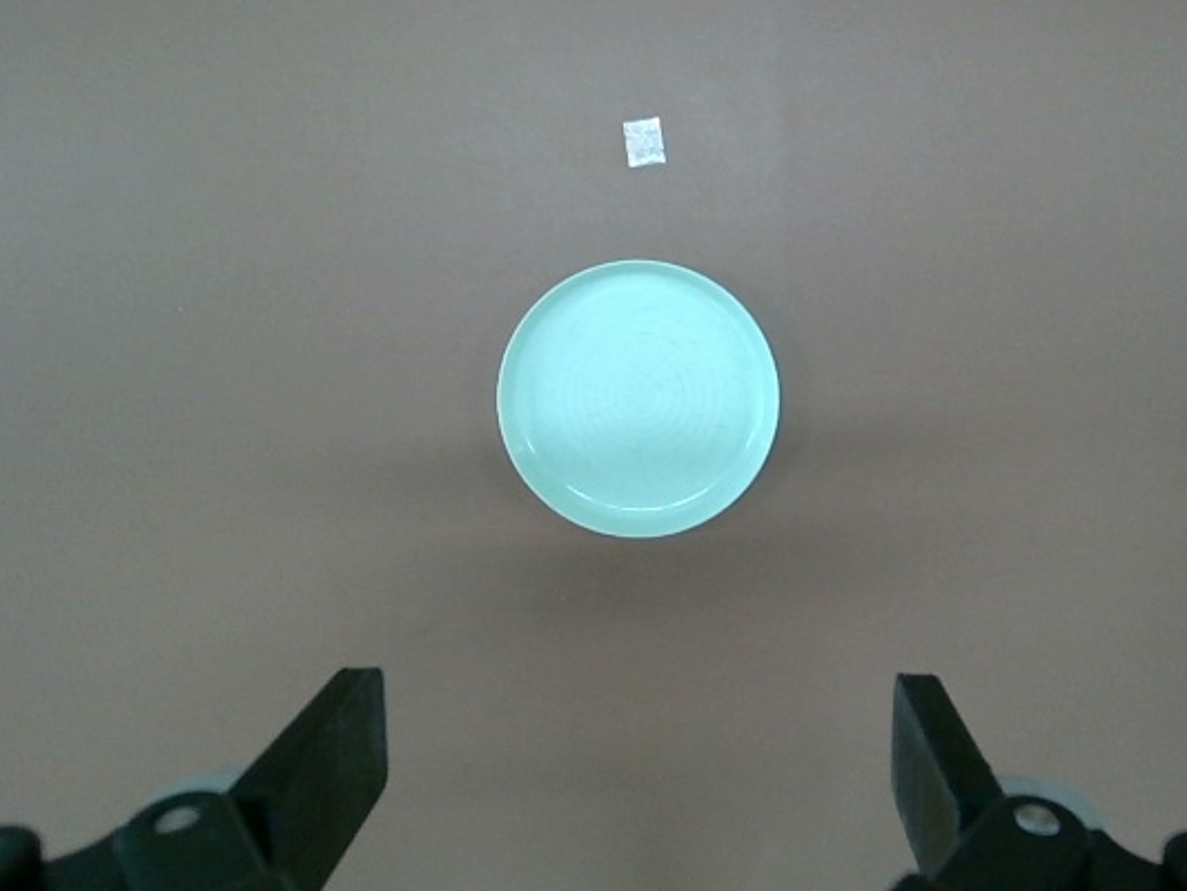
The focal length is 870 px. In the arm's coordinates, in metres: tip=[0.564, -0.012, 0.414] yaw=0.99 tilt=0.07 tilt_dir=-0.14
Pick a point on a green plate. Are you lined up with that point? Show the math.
Green plate: pixel (642, 397)
Where the gripper would land: (664, 367)
Error right in the image ≈ -0.015 m
Error up in the image ≈ -0.021 m
Image right, in the arm's axes = (cos(yaw), sin(yaw)) = (cos(0.99), sin(0.99)) = (0.549, 0.836)
Image up, in the arm's axes = (-sin(yaw), cos(yaw)) = (-0.836, 0.549)
Move = error right × image right + error up × image up = -0.015 × (0.549, 0.836) + (-0.021) × (-0.836, 0.549) = (0.009, -0.024) m
New position = tip + move = (0.564, -0.012) + (0.009, -0.024) = (0.573, -0.036) m
Distance to move = √(0.009² + (-0.024)²) = 0.026 m
Lined up (within 0.02 m)? 0.026 ≥ 0.02, so no
